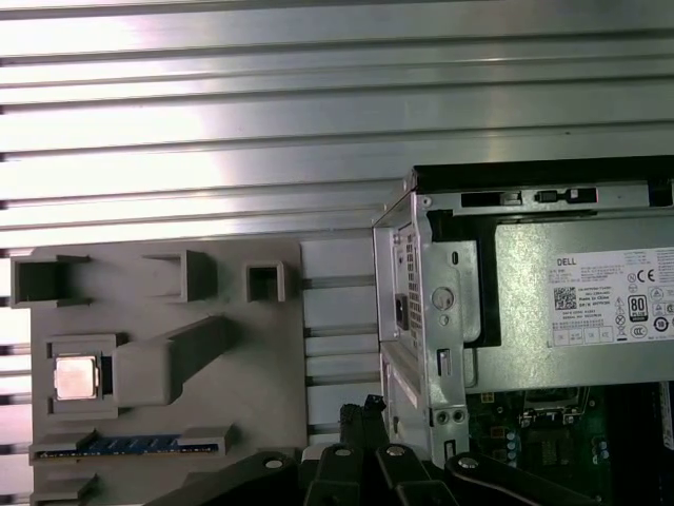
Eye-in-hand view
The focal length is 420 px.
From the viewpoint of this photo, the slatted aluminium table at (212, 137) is 349 mm away.
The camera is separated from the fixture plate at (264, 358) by 339 mm.
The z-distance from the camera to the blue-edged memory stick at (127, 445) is 318 mm.
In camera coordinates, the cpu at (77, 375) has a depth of 321 mm.
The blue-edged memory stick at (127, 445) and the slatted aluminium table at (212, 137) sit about 253 mm from each other.
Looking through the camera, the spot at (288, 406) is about 338 mm away.
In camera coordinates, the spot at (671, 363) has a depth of 190 mm.
